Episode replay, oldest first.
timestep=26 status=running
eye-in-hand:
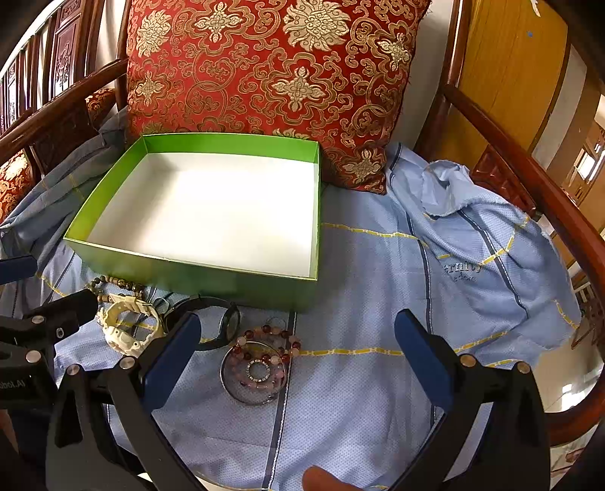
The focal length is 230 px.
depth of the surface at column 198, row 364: 182 millimeters.
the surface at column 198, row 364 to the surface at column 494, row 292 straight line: 347 millimeters.
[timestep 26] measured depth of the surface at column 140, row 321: 193 millimeters.
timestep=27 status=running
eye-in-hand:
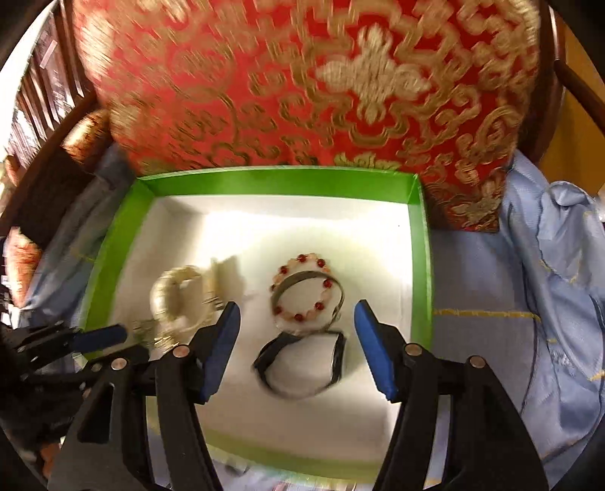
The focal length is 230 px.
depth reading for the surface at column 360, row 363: 161 millimeters.
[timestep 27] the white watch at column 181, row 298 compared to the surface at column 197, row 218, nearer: The white watch at column 181, row 298.
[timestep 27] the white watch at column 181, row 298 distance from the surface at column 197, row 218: 99 millimeters.
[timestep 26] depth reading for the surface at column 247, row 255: 257 millimeters.
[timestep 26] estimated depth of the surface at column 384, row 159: 324 millimeters.
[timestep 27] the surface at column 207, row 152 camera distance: 178 millimeters.
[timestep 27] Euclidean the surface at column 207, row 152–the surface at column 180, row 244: 118 millimeters.
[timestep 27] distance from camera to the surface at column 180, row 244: 244 millimeters.
